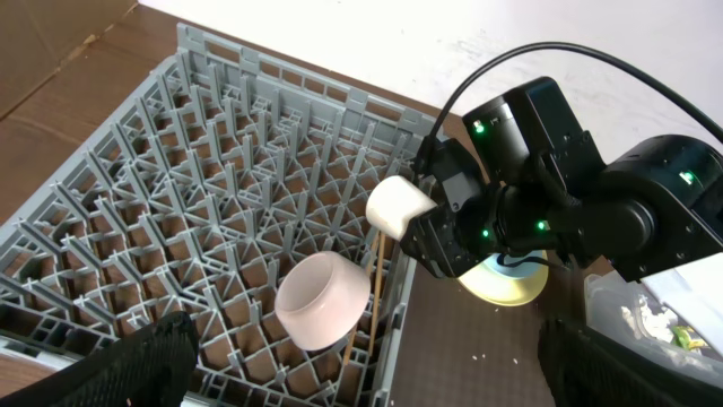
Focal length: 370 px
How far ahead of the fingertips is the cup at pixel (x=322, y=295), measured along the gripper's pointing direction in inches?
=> 9.5 inches
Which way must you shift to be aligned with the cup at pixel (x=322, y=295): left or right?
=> Left
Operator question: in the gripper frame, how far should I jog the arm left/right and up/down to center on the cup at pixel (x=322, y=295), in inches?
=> Left: 1.7 inches, then down: 7.5 inches
